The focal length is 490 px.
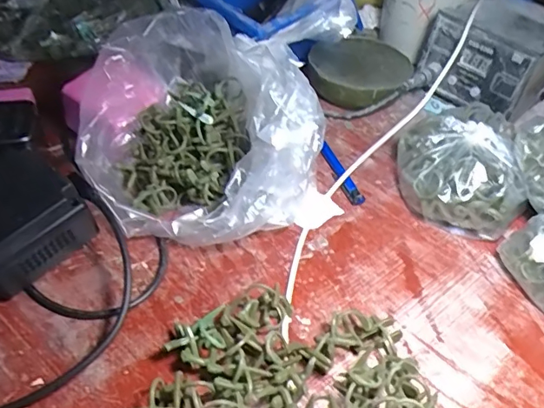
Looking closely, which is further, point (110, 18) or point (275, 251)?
point (110, 18)

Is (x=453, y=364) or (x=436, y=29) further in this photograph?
(x=436, y=29)

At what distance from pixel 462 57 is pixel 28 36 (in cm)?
44.9

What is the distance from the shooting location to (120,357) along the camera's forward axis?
1.041 feet

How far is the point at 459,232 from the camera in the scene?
413mm

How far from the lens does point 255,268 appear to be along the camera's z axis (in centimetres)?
37.5

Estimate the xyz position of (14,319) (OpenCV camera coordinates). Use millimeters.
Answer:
(-172, 77, 331)

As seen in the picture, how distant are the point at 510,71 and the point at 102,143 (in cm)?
38.7

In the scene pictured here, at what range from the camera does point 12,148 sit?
1.212ft

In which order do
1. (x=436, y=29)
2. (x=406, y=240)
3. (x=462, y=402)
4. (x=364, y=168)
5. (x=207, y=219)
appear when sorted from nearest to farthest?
(x=462, y=402) < (x=207, y=219) < (x=406, y=240) < (x=364, y=168) < (x=436, y=29)

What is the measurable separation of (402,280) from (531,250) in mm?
98

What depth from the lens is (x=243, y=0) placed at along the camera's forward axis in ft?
2.037

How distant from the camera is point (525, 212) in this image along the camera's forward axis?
0.399 meters

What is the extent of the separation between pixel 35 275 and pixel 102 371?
8.6cm

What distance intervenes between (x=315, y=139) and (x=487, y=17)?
272mm

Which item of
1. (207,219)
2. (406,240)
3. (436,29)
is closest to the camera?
(207,219)

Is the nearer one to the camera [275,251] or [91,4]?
[275,251]

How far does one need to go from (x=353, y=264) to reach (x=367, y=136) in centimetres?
16.7

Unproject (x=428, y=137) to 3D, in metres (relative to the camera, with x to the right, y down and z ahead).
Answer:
(0.137, -0.058, 0.423)

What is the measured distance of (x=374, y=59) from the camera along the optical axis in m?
0.540

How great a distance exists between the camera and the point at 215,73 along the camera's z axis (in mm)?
442

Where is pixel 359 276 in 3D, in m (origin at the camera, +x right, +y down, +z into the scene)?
(0.068, 0.056, 0.375)

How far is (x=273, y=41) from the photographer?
1.405 ft
